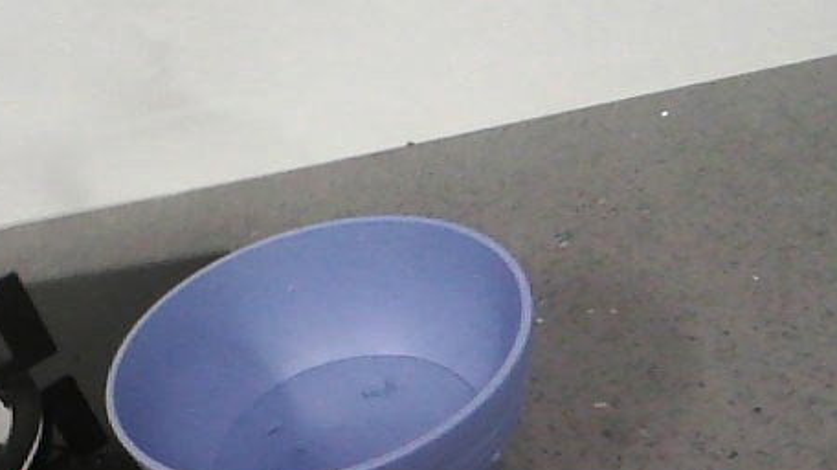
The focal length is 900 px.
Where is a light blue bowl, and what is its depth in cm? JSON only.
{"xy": [327, 380], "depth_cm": 37.4}
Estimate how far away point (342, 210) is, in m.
0.521
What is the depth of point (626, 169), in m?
0.473
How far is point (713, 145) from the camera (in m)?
0.470
